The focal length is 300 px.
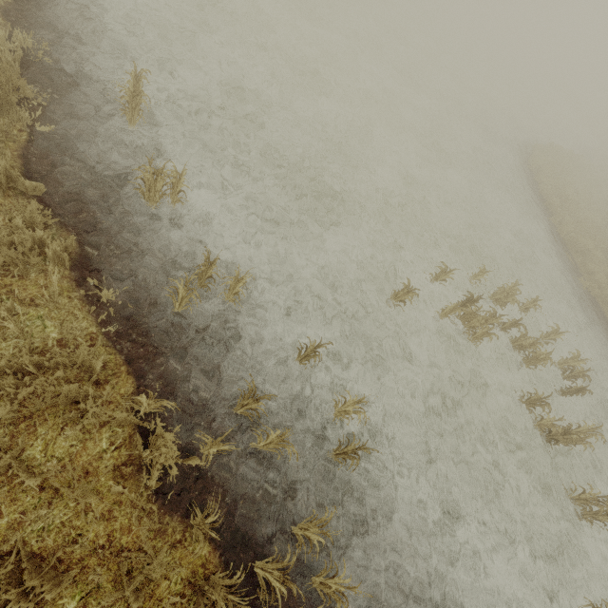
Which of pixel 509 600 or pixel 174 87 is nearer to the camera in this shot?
pixel 509 600

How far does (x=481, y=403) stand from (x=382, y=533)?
354 cm

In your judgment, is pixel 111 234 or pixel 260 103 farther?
pixel 260 103

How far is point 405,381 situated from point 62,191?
586 centimetres

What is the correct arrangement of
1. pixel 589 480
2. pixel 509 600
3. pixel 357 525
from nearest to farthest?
pixel 357 525, pixel 509 600, pixel 589 480

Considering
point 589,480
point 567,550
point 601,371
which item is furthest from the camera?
point 601,371

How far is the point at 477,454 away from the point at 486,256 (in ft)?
20.4

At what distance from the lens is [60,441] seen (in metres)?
2.78

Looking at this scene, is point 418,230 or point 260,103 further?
point 418,230

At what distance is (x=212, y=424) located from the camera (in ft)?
11.4

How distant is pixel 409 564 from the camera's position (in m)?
3.86

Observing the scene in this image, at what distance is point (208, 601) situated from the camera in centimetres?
251

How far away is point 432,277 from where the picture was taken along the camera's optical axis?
6898 mm

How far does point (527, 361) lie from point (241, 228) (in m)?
6.95

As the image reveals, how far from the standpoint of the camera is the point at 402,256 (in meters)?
7.30

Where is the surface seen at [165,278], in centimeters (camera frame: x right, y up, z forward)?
(-184, 34, 405)

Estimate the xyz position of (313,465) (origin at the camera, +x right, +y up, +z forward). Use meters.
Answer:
(0.13, -2.05, 3.86)

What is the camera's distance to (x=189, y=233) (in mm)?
4613

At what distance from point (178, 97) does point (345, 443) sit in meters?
7.00

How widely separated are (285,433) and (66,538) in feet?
6.47

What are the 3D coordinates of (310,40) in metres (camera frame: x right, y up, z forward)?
(0.23, 9.68, 11.16)

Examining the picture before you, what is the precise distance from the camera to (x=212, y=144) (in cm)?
586

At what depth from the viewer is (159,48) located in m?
6.46
